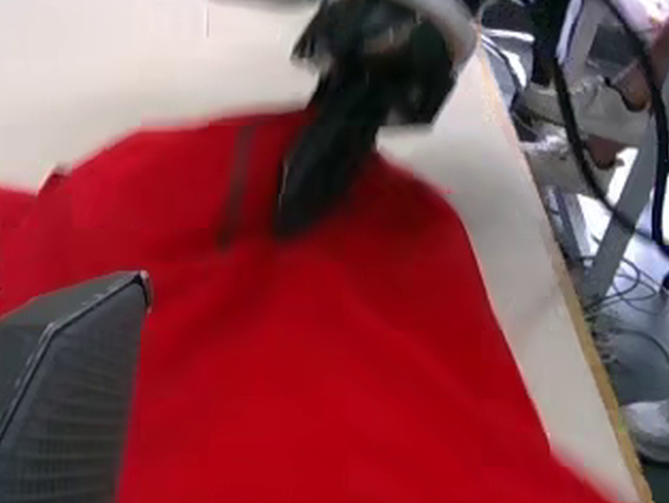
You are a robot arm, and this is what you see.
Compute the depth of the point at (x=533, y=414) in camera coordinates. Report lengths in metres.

roughly 0.270 m

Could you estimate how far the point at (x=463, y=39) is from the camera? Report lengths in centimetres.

roughly 33.1 cm

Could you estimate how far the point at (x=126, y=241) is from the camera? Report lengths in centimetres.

roughly 30.4 cm

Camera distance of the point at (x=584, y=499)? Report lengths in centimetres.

roughly 22.4 cm

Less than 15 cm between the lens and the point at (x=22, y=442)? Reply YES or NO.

YES

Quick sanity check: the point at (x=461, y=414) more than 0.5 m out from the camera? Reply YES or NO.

NO

